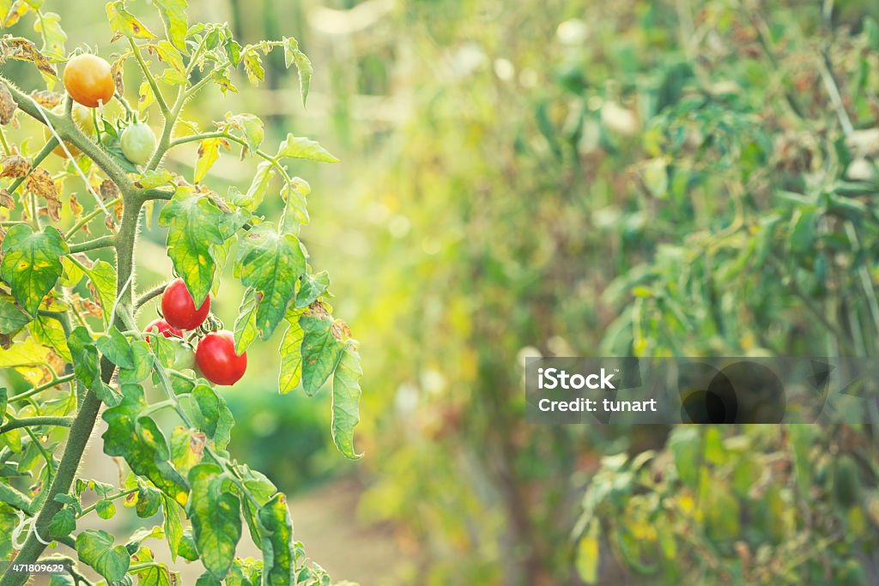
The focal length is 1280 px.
The width across the green leaf seen at (142, 444) works out to 34 mm.
As the crow flies, the orange tomato seen at (88, 80) to the ripe red tomato seen at (220, 359) is 200 mm.
The width of the ripe red tomato seen at (220, 359) is 33 mm.
The distance between the lens and the ripe red tomato seen at (220, 359) is 858 mm.
The orange tomato seen at (88, 80) measures 32 mm across.
